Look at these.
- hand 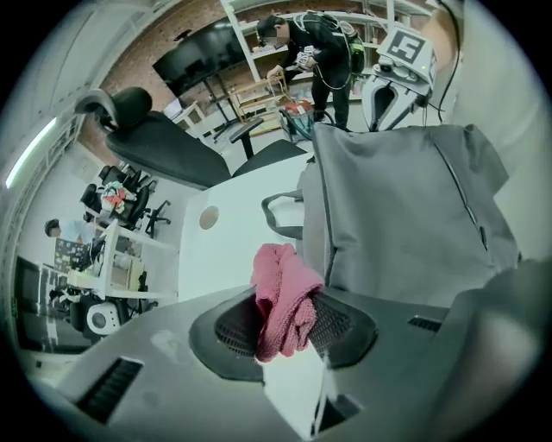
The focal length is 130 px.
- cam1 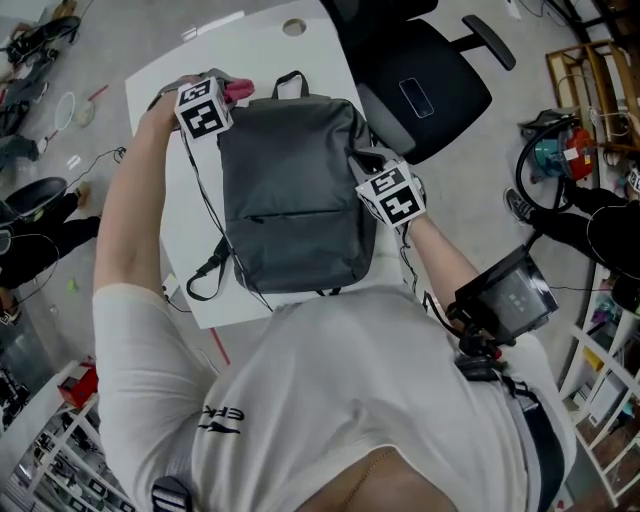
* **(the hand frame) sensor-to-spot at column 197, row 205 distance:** 30.5 cm
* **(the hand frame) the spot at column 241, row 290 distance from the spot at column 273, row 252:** 4.6 cm
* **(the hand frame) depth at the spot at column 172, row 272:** 119.8 cm
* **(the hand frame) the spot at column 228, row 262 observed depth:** 22.7 cm
